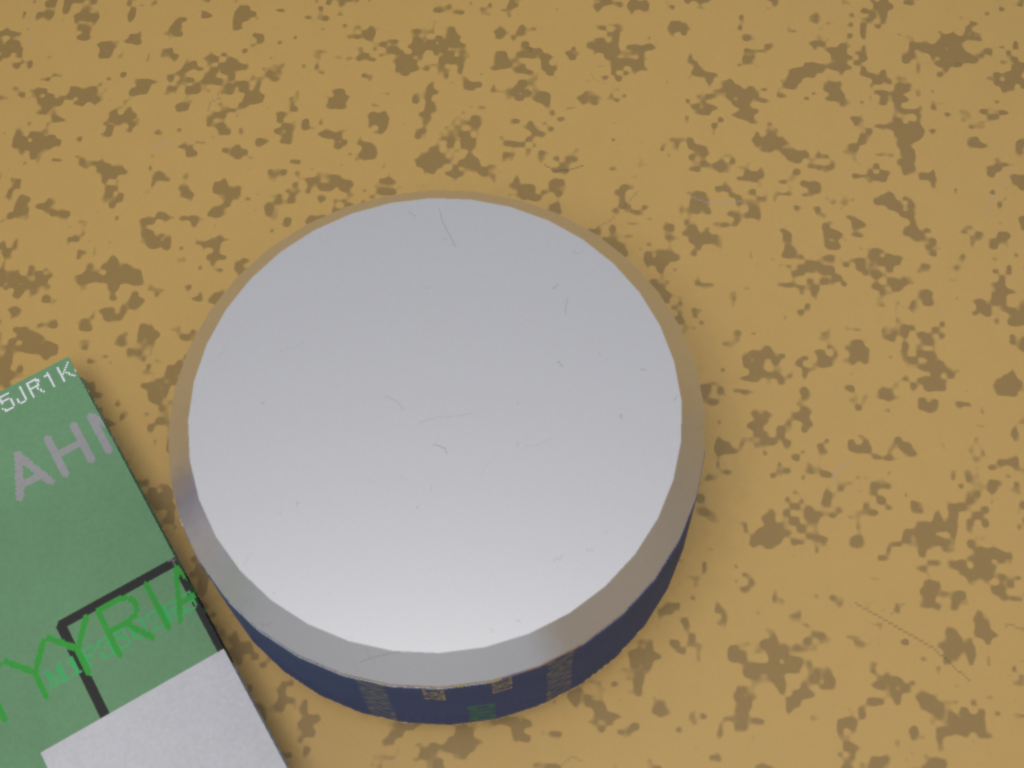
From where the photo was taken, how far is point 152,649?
253 millimetres

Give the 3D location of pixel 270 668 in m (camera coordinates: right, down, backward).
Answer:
(-0.041, 0.048, -0.261)

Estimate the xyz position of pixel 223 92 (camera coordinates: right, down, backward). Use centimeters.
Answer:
(-5.8, -5.8, -30.9)

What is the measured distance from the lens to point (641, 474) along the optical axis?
237 mm

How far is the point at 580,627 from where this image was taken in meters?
0.229

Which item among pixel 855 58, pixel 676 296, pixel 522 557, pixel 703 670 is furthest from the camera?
pixel 855 58

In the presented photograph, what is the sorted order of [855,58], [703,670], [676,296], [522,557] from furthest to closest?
[855,58]
[676,296]
[703,670]
[522,557]

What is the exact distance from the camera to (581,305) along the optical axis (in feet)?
0.817

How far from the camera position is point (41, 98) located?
0.310 metres

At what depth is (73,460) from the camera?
267mm

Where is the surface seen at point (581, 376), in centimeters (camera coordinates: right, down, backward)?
(1.1, -0.1, -24.4)

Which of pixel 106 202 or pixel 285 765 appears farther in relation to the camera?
pixel 106 202

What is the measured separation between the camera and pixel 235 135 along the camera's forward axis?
1.001 ft

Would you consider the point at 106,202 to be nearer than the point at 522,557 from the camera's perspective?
No

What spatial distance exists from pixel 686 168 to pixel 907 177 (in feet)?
0.139

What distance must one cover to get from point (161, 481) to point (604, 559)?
88 millimetres

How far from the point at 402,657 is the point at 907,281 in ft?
0.408

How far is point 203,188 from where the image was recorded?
0.300 meters

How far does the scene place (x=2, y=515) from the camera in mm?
263

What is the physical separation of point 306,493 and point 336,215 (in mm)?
50

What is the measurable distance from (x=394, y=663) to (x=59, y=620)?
64 millimetres

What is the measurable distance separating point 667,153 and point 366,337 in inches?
3.34
